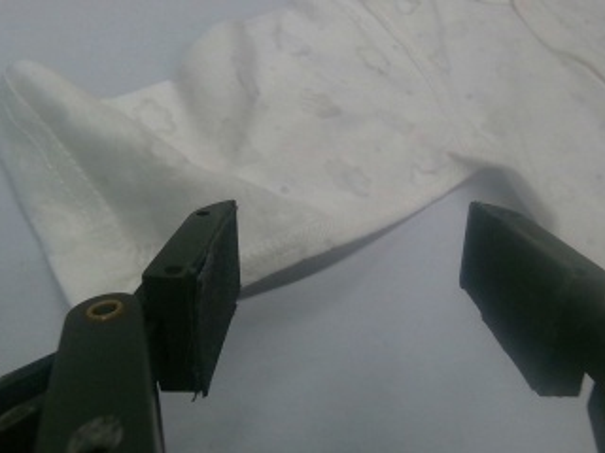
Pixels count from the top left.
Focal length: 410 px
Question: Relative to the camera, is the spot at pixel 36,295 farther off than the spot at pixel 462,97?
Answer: No.

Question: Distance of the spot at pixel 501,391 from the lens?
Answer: Around 0.129 m.

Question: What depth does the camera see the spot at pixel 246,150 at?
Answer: Around 0.154 m.

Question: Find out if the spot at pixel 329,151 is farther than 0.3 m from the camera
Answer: No.

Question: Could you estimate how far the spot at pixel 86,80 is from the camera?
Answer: Around 0.155 m.

